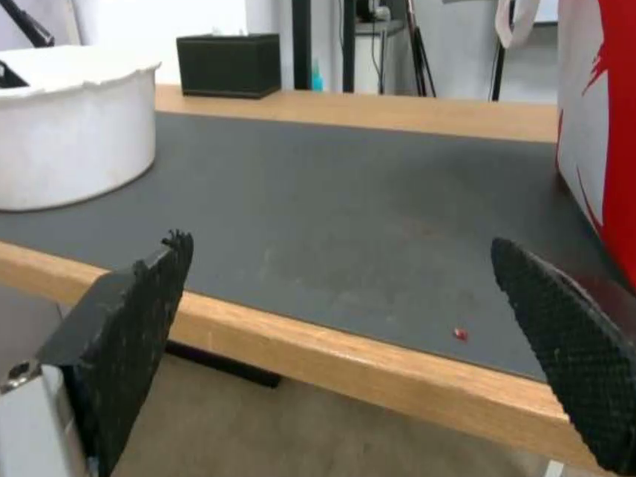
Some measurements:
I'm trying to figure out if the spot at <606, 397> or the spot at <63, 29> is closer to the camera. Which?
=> The spot at <606, 397>
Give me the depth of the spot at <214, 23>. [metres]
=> 0.913 metres
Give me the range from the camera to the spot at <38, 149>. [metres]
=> 0.368 metres
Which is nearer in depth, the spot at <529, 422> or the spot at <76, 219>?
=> The spot at <529, 422>
